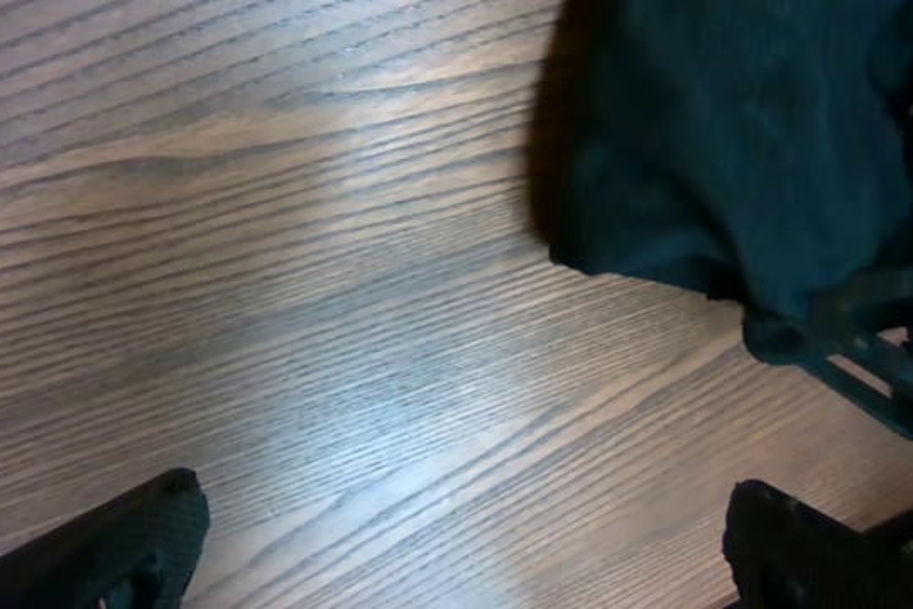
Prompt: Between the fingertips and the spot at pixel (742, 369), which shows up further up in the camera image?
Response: the spot at pixel (742, 369)

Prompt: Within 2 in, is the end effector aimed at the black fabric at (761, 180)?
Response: nope

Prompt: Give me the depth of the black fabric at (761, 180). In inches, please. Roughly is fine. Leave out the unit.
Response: 9

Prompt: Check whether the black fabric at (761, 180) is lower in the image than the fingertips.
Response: nope

